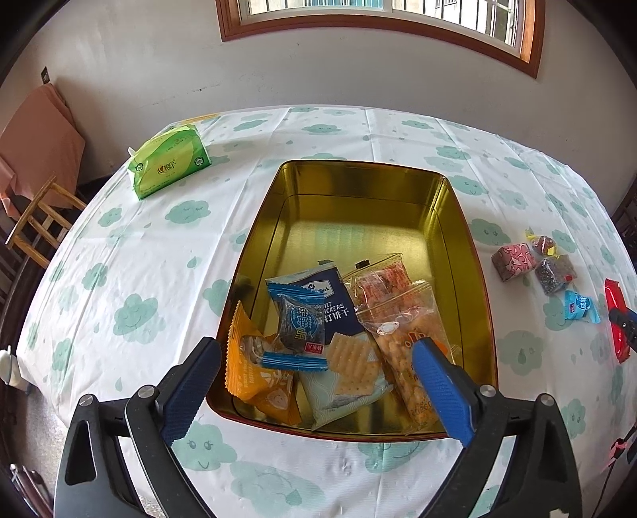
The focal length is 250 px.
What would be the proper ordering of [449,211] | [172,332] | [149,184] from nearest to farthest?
[172,332] → [449,211] → [149,184]

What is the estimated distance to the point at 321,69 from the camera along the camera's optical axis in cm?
83.7

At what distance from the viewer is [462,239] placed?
0.603ft

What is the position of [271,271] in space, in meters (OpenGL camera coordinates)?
(-0.041, 0.000, -0.219)

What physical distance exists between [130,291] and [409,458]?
0.307 meters

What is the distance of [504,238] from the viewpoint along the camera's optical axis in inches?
9.18

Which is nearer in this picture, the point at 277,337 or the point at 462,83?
the point at 277,337

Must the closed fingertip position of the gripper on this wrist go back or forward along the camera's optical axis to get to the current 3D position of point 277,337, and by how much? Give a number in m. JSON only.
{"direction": "forward", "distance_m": 0.019}

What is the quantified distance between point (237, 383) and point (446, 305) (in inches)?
6.91

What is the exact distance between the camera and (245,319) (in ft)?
0.509

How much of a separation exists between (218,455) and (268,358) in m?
0.094

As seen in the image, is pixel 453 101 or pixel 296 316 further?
pixel 453 101

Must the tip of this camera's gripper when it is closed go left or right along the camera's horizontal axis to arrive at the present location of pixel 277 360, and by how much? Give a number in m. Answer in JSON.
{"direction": "left", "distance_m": 0.024}

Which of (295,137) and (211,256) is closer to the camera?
(211,256)

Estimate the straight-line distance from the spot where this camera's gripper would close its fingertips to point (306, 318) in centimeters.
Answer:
2.5

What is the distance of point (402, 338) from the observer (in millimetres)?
143

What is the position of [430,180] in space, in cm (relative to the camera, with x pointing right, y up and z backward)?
(11.9, 9.5, -22.7)

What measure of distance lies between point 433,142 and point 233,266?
389 mm

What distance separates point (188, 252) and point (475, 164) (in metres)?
0.444

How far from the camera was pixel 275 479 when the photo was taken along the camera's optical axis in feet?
0.406

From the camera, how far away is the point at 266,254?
8.89 inches

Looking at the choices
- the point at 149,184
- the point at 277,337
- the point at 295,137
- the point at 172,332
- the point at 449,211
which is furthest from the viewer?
the point at 295,137

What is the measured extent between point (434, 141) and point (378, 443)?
45.3 centimetres

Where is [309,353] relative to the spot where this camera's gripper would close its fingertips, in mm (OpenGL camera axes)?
(-4, -18, -20)

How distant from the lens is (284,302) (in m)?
0.158

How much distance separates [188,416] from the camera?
6.6 centimetres

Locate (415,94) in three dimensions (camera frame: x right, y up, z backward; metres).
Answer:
(0.455, 0.817, -0.853)
